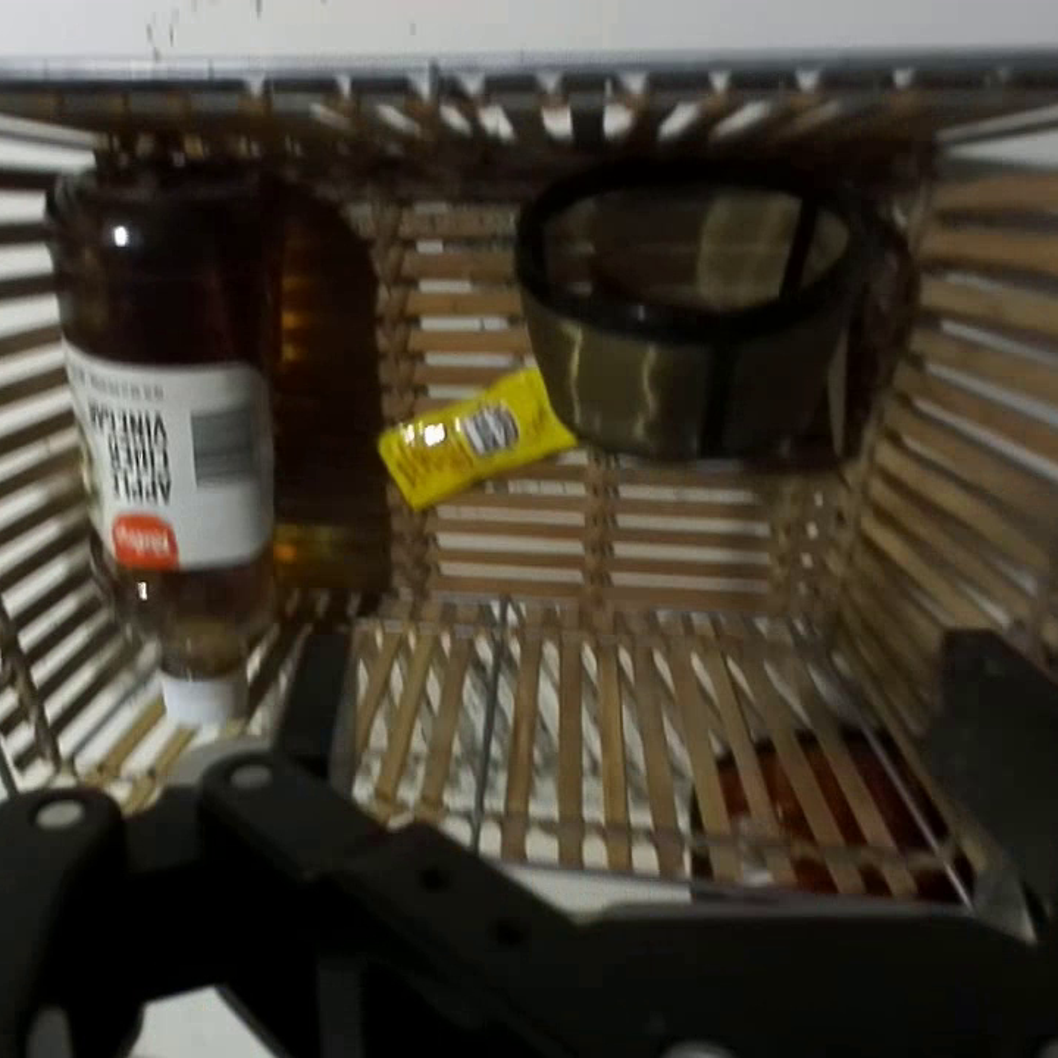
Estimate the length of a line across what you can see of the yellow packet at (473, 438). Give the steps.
Real size ≈ 3.2 cm
Edge pixels: (457, 402), (492, 478)
Size in the image = √((492 − 457)² + (478 − 402)²) = 84 px
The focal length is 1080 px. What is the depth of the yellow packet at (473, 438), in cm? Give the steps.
Distance = focal length × real size / size in the image = 1080 × 3.2 / 84 = 41.1 cm
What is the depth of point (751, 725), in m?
0.414
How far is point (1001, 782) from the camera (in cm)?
14.2
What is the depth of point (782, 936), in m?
0.093
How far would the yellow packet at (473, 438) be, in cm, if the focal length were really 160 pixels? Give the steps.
Distance = focal length × real size / size in the image = 160 × 3.2 / 84 = 6.1 cm
